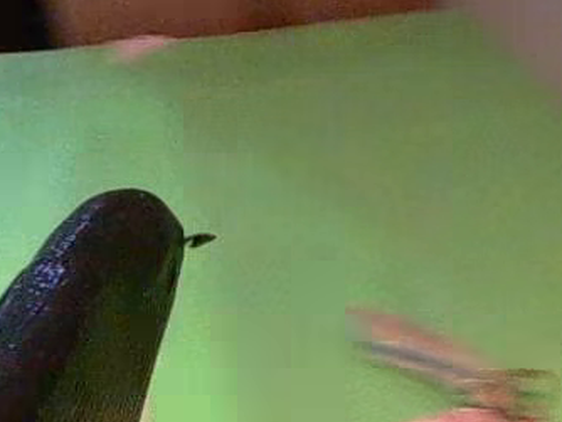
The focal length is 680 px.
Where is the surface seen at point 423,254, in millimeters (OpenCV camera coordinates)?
(69, 21, 325)

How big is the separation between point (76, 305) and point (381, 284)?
247 millimetres

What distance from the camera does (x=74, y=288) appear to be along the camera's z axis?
73mm

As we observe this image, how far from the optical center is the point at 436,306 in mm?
296

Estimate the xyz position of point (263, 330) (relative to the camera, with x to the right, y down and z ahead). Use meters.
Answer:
(-0.007, 0.050, 0.288)

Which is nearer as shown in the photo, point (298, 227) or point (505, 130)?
point (298, 227)

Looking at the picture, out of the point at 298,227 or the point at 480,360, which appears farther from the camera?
the point at 298,227

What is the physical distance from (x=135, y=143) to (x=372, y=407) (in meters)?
0.230

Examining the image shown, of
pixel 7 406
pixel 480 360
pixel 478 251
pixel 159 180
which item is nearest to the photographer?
pixel 7 406

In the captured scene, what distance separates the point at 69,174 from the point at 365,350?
20.4 centimetres

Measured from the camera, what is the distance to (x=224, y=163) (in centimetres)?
39.5

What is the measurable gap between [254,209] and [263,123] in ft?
0.299

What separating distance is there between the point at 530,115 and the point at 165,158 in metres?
0.238

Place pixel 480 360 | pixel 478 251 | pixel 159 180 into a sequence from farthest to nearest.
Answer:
pixel 159 180 → pixel 478 251 → pixel 480 360

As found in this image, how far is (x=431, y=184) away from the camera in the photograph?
375 millimetres

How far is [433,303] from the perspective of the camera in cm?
29.7

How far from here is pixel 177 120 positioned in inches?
17.11

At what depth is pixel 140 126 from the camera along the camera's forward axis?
430 mm

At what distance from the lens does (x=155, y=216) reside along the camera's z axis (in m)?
0.094

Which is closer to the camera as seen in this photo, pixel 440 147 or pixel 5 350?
pixel 5 350

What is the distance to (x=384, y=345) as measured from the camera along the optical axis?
0.912ft

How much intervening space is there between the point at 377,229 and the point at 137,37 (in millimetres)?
301

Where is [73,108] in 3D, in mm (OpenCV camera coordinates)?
(-134, -67, 450)
